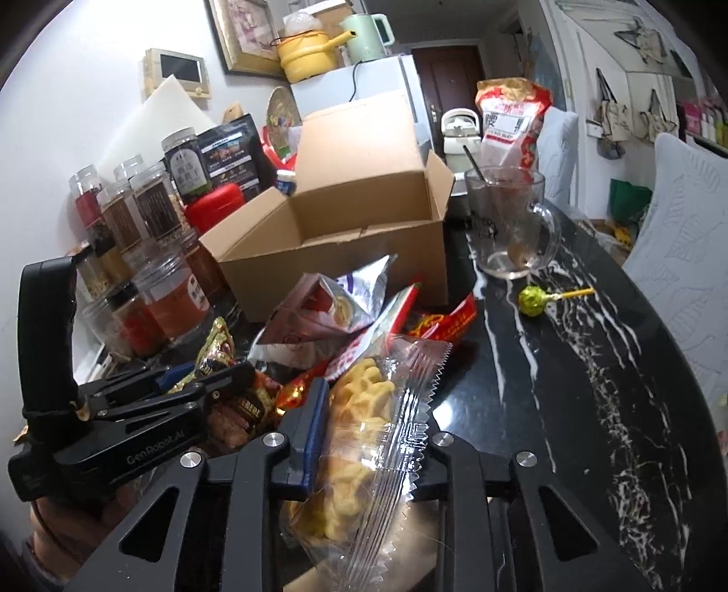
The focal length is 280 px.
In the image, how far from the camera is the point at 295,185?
0.453 metres

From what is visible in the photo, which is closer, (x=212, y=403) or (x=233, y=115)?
(x=212, y=403)

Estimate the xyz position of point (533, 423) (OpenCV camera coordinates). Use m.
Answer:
(0.116, 0.074, 0.149)

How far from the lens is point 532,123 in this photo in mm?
266

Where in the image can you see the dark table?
(591, 410)

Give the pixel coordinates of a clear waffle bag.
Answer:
(364, 436)

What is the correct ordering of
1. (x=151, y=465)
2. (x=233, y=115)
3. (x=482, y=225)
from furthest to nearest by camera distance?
(x=233, y=115) > (x=482, y=225) > (x=151, y=465)

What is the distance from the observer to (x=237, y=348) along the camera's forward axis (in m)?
0.294

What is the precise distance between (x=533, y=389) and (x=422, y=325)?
0.098 m

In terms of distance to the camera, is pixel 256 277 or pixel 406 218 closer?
pixel 256 277

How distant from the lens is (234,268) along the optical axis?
0.274 m

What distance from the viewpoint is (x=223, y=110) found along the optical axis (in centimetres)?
62.1

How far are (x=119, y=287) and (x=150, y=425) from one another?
329mm

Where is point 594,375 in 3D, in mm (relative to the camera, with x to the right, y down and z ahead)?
(183, 50, 155)

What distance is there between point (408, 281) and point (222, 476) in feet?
0.724

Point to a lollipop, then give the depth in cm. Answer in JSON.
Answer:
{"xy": [533, 300], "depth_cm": 21.0}

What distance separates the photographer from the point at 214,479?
0.205 feet

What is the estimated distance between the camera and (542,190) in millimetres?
205

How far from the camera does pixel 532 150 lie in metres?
0.303

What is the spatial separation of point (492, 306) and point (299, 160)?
43.2cm
